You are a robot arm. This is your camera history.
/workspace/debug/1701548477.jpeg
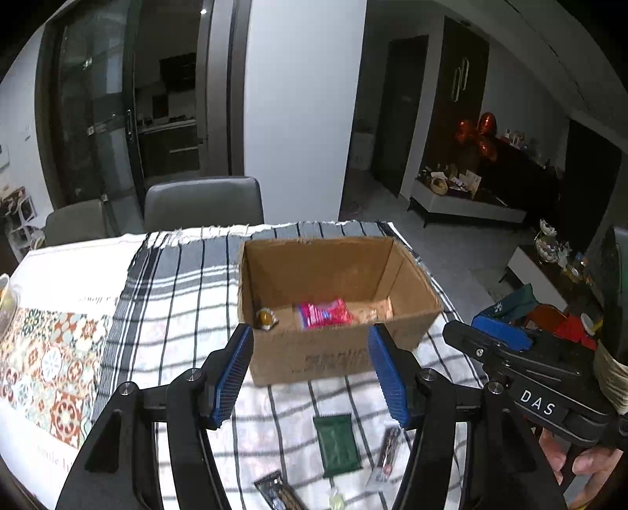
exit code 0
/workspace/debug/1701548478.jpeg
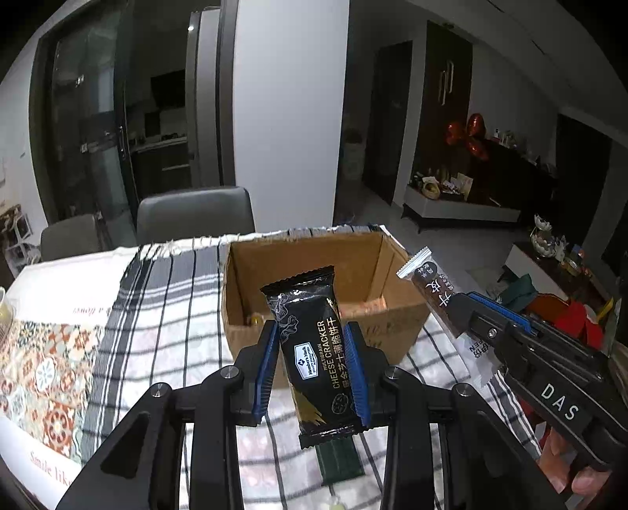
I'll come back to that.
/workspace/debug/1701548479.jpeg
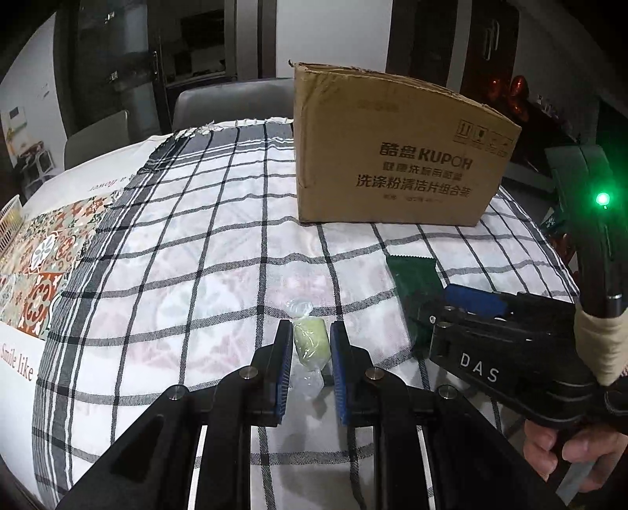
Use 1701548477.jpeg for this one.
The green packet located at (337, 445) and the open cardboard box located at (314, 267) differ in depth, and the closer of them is the green packet.
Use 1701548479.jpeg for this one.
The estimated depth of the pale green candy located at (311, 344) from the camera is 11 cm.
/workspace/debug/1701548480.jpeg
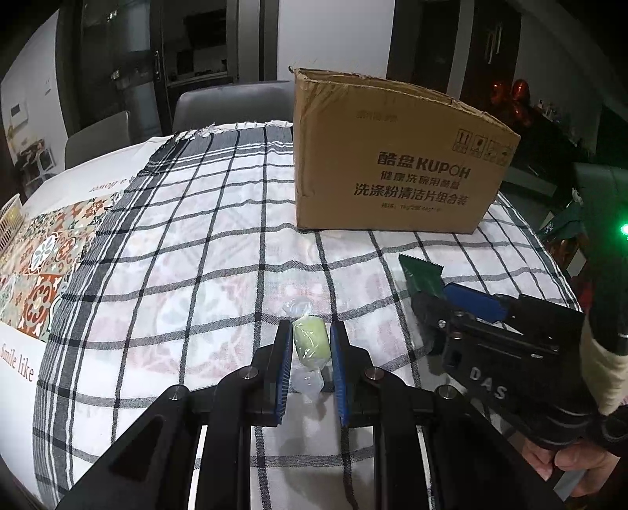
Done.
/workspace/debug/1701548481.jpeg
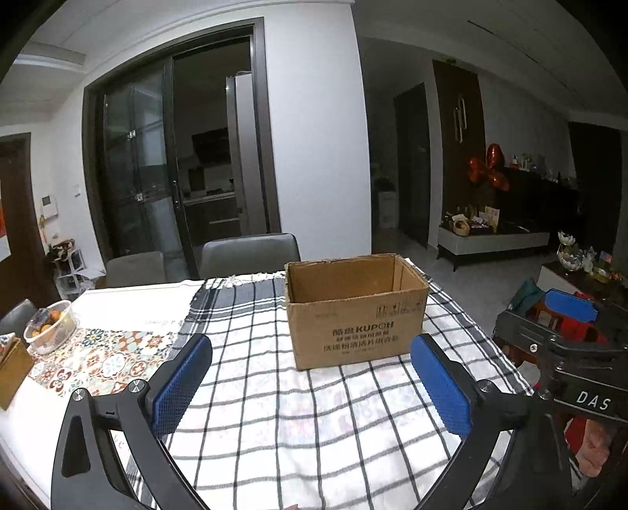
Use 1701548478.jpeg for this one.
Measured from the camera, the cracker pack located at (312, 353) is 11 cm away.
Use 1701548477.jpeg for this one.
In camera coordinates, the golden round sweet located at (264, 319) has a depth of 38 cm.
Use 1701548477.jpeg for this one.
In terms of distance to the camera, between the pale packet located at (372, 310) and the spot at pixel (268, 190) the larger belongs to the spot at pixel (268, 190).
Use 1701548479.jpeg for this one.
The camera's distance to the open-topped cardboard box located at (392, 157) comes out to 19 cm.
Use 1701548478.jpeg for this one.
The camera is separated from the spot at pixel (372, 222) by 238 cm.
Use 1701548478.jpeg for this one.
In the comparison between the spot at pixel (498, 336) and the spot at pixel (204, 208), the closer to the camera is the spot at pixel (498, 336).
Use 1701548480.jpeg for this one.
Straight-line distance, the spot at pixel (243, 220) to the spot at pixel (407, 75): 362 cm.
